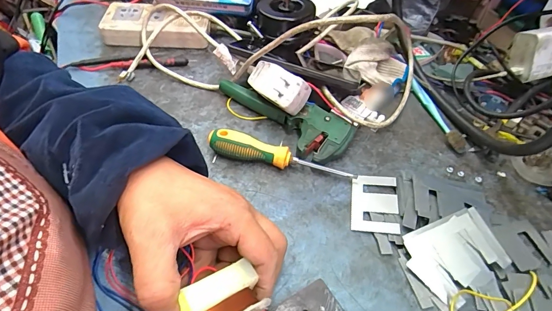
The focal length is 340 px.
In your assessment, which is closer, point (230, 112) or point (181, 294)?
point (181, 294)

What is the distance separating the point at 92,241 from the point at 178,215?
74 millimetres

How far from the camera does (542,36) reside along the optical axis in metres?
0.39

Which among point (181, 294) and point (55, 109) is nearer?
point (181, 294)

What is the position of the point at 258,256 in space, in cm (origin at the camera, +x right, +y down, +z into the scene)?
(-1.3, 7.2, 24.3)

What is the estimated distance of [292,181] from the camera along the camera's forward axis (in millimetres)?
355

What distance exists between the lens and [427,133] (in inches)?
16.18

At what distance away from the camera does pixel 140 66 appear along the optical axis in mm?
462

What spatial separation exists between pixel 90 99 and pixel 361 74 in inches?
12.69

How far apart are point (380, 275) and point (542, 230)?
0.17 meters

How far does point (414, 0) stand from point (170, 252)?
485mm

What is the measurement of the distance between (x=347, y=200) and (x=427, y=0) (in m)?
0.34

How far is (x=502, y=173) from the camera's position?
373 mm

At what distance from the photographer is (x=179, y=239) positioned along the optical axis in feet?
0.73

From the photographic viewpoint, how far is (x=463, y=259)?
291 millimetres

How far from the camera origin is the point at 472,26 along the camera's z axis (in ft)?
1.69

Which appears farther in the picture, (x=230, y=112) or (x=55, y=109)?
(x=230, y=112)

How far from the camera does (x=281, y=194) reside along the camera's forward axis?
34.5 cm

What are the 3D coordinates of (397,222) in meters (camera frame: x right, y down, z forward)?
(0.115, 0.063, 0.320)

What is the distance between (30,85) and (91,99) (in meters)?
0.07

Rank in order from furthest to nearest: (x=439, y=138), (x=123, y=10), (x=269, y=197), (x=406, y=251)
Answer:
(x=123, y=10)
(x=439, y=138)
(x=269, y=197)
(x=406, y=251)

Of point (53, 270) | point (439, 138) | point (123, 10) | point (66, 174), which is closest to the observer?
point (53, 270)

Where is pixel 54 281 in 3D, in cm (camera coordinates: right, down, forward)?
(-12.7, 7.2, 19.5)
